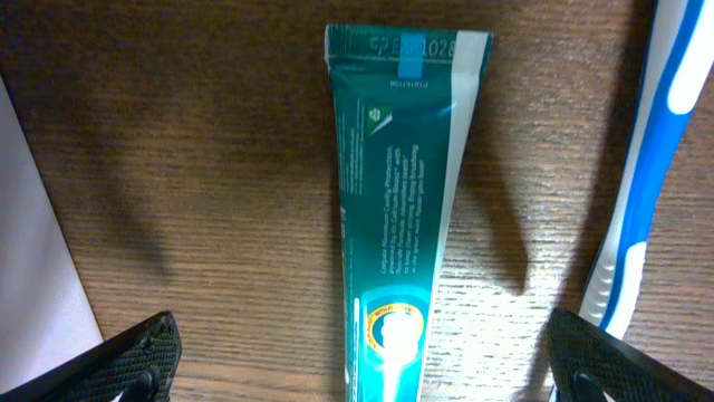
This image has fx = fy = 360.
Query: If the green packet at (405, 70) and the toothbrush at (681, 55) were packed into a tray keeping their left-to-right order from the photo, which end would the green packet at (405, 70) go in, left or right?
Result: Left.
Query: If the toothbrush at (681, 55) were pushed sideways toward the image's nearest edge, would it go right or left?
Result: Right.
